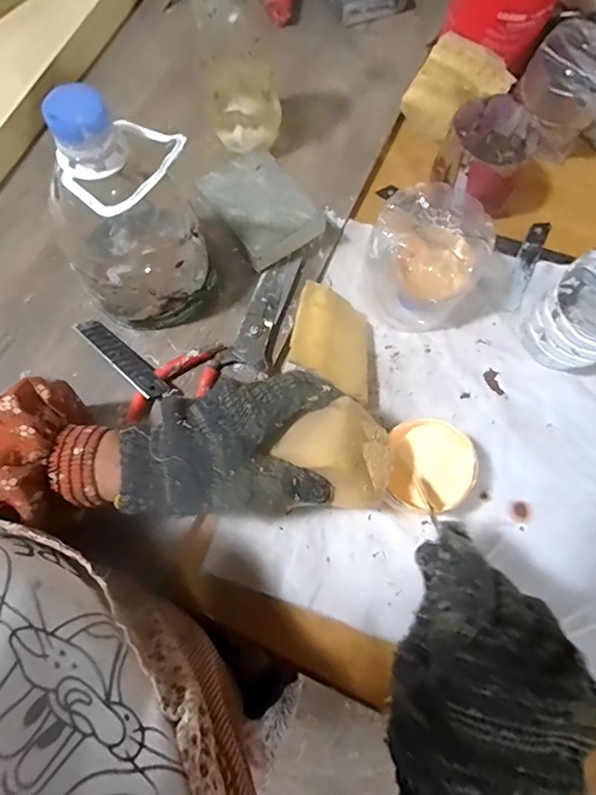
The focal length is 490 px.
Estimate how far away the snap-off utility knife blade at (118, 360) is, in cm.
39.1
